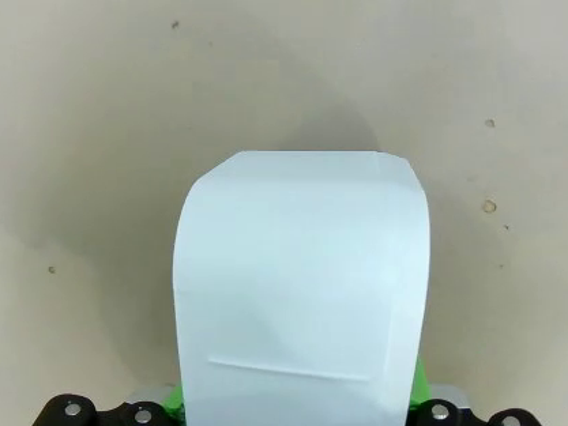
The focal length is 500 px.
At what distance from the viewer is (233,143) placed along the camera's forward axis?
0.154 m

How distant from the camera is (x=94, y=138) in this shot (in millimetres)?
167

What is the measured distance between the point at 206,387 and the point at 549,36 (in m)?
0.127

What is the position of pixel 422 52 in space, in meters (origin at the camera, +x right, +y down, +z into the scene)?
(0.040, -0.045, 0.133)

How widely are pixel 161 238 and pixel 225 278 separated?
9.1 centimetres

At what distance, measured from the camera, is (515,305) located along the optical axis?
14.6 cm

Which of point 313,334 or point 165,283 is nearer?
point 313,334

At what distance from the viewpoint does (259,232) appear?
0.086 metres

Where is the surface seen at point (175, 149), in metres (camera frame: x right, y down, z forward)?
(-0.036, -0.021, 0.160)

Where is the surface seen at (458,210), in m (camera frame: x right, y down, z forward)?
(0.052, -0.001, 0.142)

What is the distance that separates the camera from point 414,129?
5.48 inches

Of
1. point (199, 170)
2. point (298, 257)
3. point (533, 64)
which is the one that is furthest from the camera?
point (199, 170)

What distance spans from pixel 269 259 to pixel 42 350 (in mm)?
172

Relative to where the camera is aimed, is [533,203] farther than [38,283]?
No

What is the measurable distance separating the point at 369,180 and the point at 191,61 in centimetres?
8.5

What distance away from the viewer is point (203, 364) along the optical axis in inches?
3.55

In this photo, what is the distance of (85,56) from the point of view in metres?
0.160

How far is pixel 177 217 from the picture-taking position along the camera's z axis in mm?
167

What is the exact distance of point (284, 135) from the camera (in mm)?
150

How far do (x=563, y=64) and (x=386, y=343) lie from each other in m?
0.098

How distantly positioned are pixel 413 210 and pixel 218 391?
50 millimetres

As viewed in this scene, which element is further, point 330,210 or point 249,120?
point 249,120

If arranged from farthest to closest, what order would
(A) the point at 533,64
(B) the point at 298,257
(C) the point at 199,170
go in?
(C) the point at 199,170, (A) the point at 533,64, (B) the point at 298,257
